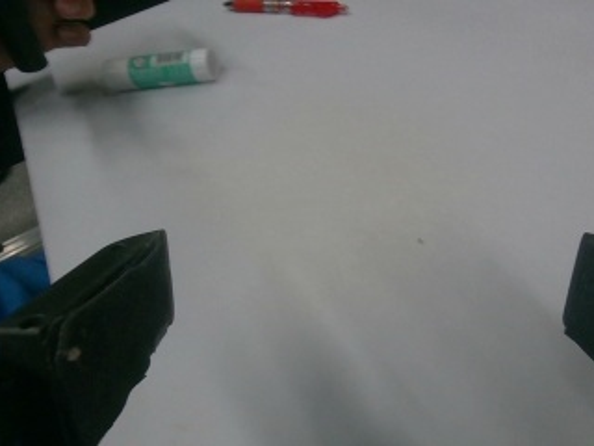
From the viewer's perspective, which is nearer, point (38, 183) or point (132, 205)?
point (132, 205)

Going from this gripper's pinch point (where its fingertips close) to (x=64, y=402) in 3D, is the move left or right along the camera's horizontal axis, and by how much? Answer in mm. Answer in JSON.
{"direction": "left", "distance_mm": 49}

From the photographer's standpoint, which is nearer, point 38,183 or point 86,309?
point 86,309

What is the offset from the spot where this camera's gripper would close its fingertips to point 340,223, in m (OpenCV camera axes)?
(0.006, -0.006, 0.096)

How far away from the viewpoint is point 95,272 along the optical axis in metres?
0.071

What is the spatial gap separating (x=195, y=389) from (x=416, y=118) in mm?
196

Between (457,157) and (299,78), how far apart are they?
148mm

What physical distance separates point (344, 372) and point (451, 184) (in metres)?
0.112

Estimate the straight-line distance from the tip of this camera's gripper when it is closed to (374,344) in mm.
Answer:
68

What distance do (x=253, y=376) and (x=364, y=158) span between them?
0.135 m

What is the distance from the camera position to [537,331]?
14.8 cm

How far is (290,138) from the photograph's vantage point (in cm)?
26.6

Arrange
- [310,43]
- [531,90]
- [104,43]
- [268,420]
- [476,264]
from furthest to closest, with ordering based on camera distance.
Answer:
1. [104,43]
2. [310,43]
3. [531,90]
4. [476,264]
5. [268,420]

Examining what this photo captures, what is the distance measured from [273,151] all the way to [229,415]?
0.521 feet

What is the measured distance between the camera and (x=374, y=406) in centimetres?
14.6

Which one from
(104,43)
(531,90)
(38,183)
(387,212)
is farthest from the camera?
(104,43)

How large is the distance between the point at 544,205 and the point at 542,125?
0.206ft

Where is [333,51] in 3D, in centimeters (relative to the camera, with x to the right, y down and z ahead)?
(3.0, -14.2, 33.2)

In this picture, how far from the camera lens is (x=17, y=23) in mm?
249

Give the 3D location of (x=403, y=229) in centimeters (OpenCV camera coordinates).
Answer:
(5.3, 0.3, 19.6)

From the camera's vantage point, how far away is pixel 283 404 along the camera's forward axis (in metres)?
0.156

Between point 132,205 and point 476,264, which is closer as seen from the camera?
point 476,264

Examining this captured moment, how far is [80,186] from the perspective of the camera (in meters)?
0.283

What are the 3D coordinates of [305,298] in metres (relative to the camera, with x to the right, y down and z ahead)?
(0.004, 0.034, 0.184)

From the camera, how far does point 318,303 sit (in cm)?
18.0

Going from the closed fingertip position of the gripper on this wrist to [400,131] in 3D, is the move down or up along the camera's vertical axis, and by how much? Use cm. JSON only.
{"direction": "up", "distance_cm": 6.3}

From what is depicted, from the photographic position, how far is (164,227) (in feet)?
0.777
